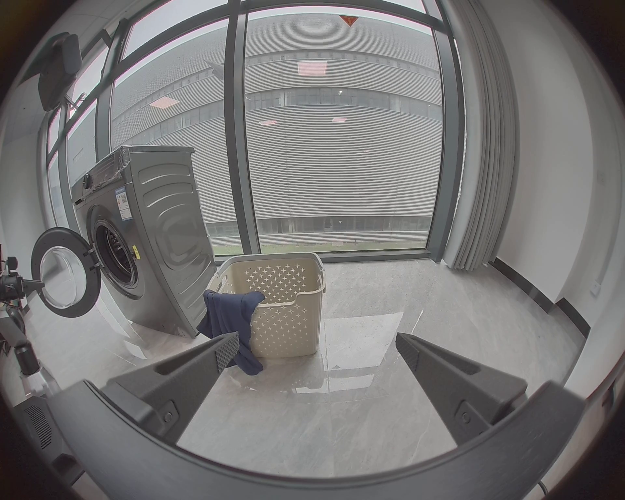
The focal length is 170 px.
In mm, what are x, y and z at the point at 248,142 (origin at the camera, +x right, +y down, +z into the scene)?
(-438, -728, 993)

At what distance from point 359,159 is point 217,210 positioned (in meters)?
1.097

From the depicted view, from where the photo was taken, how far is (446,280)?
1.004 metres

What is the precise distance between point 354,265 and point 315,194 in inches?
23.56

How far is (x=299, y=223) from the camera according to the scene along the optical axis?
1.266m

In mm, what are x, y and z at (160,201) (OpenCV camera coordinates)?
(-580, -181, 495)

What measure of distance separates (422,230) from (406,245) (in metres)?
0.186

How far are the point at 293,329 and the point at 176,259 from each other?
0.558 m

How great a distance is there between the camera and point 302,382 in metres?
0.517

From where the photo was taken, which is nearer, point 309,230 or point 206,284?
point 206,284

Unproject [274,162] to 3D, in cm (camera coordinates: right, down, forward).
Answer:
(-26.2, -58.8, 106.7)

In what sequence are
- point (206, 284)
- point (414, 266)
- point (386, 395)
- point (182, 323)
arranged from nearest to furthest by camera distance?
point (386, 395) < point (182, 323) < point (206, 284) < point (414, 266)

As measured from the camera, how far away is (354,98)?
87.1 centimetres

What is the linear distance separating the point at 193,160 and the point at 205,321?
1.149 metres

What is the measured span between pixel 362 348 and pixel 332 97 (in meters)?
1.437

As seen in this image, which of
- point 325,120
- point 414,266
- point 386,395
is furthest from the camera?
point 414,266

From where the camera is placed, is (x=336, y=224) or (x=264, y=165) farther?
(x=336, y=224)

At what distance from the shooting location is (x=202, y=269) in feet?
2.538

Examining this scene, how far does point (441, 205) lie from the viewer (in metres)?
1.112

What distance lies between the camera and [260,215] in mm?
1227

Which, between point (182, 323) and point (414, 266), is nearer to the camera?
point (182, 323)

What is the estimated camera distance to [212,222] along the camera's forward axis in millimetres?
1209

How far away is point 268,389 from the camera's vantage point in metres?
0.488
